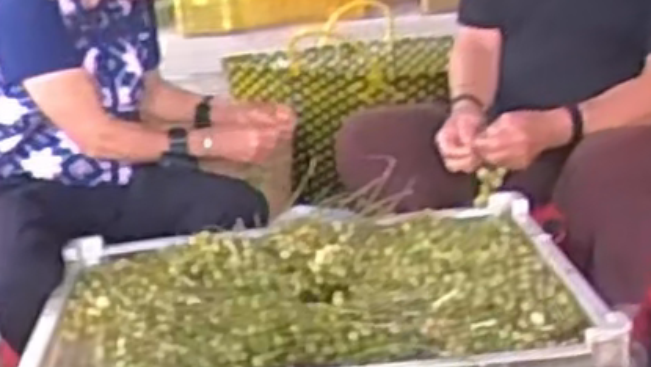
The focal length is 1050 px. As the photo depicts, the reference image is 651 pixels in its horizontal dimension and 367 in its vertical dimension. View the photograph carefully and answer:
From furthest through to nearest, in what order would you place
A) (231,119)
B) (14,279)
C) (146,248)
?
1. (231,119)
2. (146,248)
3. (14,279)

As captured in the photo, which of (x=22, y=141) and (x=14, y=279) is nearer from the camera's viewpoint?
(x=14, y=279)

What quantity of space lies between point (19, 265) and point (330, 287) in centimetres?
54.1

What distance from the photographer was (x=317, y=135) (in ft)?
9.741

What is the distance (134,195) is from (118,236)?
104 mm

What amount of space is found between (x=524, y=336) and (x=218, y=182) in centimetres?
80.1

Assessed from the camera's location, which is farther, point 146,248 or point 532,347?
point 146,248

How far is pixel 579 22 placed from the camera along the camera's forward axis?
78.19 inches

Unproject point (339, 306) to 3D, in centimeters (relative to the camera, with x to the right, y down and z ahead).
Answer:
(2.1, 18.0, 153.1)

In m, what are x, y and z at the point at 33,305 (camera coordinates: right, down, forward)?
(-0.491, 0.204, 1.742)

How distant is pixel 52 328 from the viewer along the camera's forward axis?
1655 mm

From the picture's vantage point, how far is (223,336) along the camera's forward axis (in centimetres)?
146.0

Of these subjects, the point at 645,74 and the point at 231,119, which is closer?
the point at 645,74

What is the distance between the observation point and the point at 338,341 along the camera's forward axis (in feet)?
4.977

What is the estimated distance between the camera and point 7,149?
2.100 m

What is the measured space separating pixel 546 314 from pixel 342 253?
39.1 centimetres

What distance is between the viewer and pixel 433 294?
1.543 meters

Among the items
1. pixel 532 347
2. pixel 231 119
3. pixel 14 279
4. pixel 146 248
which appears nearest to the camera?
pixel 532 347

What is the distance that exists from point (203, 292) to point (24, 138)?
731 millimetres

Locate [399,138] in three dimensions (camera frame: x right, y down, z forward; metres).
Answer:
(0.139, -0.084, 1.995)

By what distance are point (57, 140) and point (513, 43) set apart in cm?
94.4

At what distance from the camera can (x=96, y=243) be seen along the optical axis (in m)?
2.015

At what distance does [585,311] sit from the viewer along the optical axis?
157.6 centimetres
